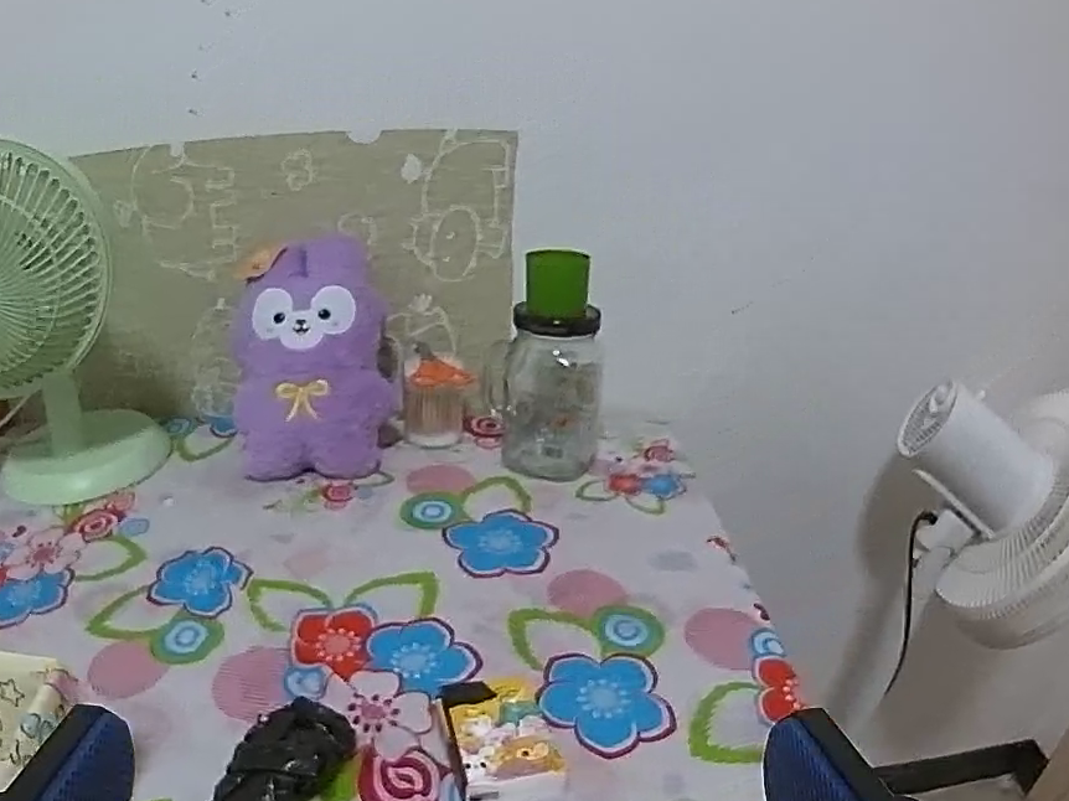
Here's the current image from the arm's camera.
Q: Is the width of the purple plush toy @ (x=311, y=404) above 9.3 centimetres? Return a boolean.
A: True
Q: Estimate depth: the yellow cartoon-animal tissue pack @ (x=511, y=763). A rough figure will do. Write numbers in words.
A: Thirty-five centimetres
